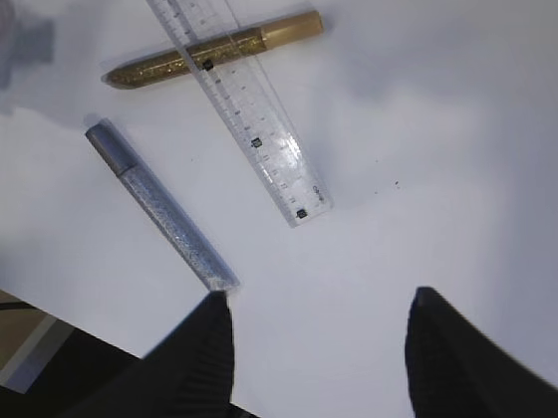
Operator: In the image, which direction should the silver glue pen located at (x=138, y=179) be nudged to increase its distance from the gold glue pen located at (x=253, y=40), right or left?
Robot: Left
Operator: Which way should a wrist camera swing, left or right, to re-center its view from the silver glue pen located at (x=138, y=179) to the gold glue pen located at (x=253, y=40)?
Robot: Right
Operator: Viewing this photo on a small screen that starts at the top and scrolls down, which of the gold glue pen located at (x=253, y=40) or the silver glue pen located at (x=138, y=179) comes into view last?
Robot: The silver glue pen
